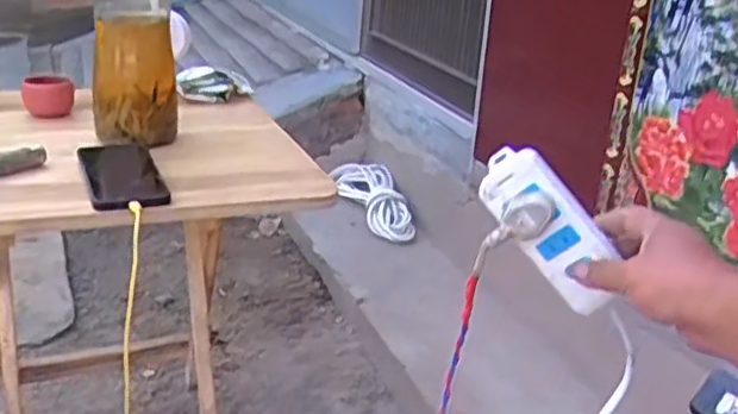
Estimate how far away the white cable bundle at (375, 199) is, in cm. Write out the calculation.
Edge pixels: (353, 162), (400, 243)
True size ≈ 23.2 cm
Size in pixels = √((400 − 353)² + (243 − 162)²) = 94 px
Focal length ≈ 780 px
Depth = focal length × true size / size in pixels = 780 × 23.2 / 94 = 192.5 cm
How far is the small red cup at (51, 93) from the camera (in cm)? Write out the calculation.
Edge pixels: (21, 96), (74, 96)
True size ≈ 7.2 cm
Size in pixels = 74 − 21 = 53 px
Depth = focal length × true size / size in pixels = 780 × 7.2 / 53 = 106.0 cm
